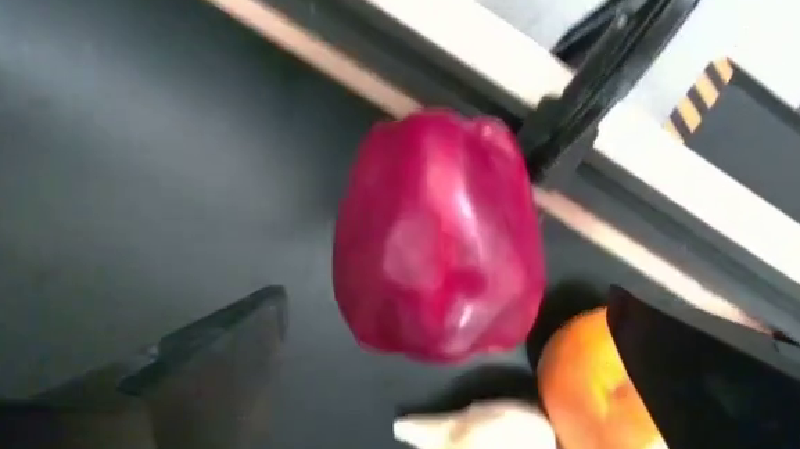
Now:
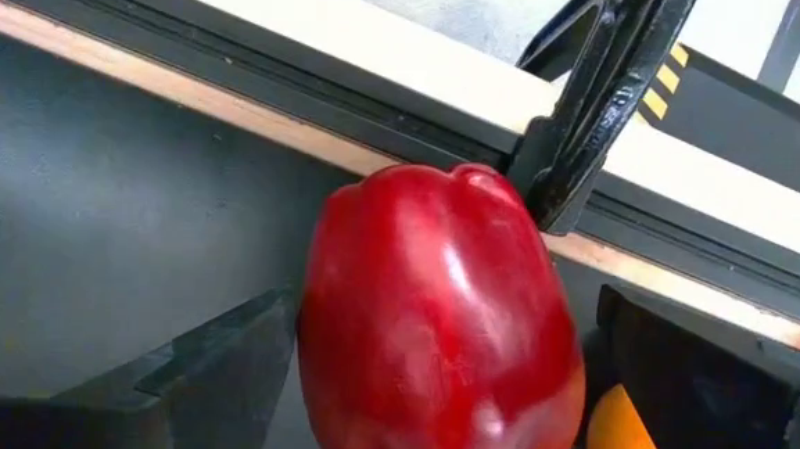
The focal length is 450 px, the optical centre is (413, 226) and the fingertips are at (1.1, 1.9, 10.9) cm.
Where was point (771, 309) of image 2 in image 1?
[710, 287]
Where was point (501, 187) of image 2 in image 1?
[508, 142]
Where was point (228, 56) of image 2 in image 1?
[312, 2]
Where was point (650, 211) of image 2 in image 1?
[627, 188]
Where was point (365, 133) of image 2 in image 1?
[411, 84]
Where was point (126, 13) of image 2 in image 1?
out of view
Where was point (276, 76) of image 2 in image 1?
[348, 25]
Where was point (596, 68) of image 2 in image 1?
[603, 64]
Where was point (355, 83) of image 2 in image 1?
[409, 42]
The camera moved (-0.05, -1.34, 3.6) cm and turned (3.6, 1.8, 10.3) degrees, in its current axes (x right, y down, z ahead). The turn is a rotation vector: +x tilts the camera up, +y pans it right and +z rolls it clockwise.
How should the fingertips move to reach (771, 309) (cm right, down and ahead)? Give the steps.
In image 1: (710, 287)
Lens distortion: small
Without the rotation = (710, 287) rotated by (-3.6, -1.8, -10.3) degrees = (701, 262)
Disparity in x = 701 − 771 = -70 px
Pixels from centre = 701 − 413 = 288 px
Depth = (focal length × move right − pixels from centre × move ahead) / disparity = (450 × (-0.05) − 288 × 3.6) / (-70) = (-22.5 − 1036.8) / (-70) = -1059.3 / (-70) = 15.1 cm
Right of the camera ≈ 12.2 cm
Down from the camera ≈ 2.8 cm
From the fingertips = (right, down, depth) − fingertips = (12.2, 2.8, 15.1) − (1.1, 1.9, 10.9) = (11.1, 0.9, 4.2) cm
If I closed now, would that point be between the fingertips? no
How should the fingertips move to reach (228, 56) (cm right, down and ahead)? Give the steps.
In image 1: (312, 2)
Lens distortion: small
Without the rotation = (312, 2) rotated by (-3.6, -1.8, -10.3) degrees = (265, 57)
Disparity in x = 265 − 228 = 37 px
Pixels from centre = 265 − 413 = -148 px
Depth = (focal length × move right − pixels from centre × move ahead) / disparity = (450 × (-0.05) − (-148) × 3.6) / 37 = (-22.5 − (-532.8)) / 37 = 510.3 / 37 = 13.8 cm
Right of the camera = (x − centre x) × depth / focal length = (228 − 413) × 13.8 / 450 = -5.7 cm
Down from the camera = (y − centre y) × depth / focal length = (56 − 226) × 13.8 / 450 = -5.2 cm
From the fingertips = (right, down, depth) − fingertips = (-5.7, -5.2, 13.8) − (1.1, 1.9, 10.9) = (-6.8, -7.1, 2.9) cm
If I closed now, would that point be between the fingertips? no
